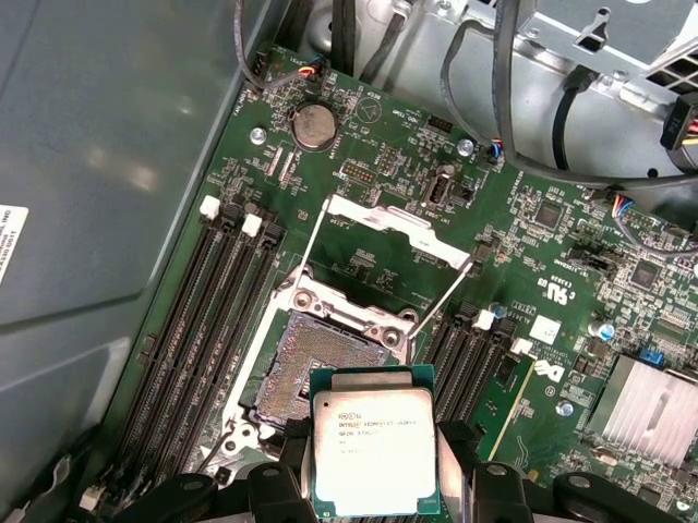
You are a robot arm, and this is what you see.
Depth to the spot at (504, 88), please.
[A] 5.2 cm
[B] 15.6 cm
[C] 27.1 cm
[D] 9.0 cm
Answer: B
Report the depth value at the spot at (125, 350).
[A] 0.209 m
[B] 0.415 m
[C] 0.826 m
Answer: A
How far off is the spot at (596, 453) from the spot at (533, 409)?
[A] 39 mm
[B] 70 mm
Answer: A
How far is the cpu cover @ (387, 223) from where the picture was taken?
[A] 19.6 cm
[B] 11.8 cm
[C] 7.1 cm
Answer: A
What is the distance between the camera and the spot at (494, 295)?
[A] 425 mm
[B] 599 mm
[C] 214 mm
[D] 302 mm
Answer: C
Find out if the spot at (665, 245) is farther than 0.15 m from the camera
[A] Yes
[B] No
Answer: A
